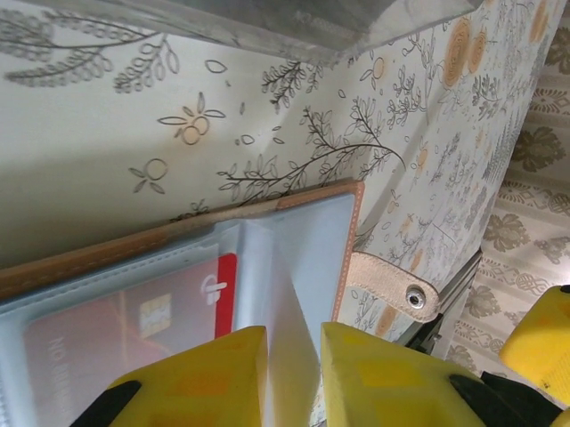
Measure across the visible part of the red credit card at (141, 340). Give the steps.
Physical size ~ 5.6 cm
Edges: (29, 380), (232, 308)
Size in the image = sqrt((232 - 29)**2 + (380 - 308)**2) = 215 px
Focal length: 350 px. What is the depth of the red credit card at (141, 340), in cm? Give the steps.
Distance = focal length * physical size / size in the image = 350 * 5.6 / 215 = 9.1 cm
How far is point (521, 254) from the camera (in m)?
0.573
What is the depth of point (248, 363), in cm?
6.9
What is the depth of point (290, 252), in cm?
13.6
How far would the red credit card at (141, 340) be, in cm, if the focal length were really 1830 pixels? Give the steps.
Distance = focal length * physical size / size in the image = 1830 * 5.6 / 215 = 47.7 cm
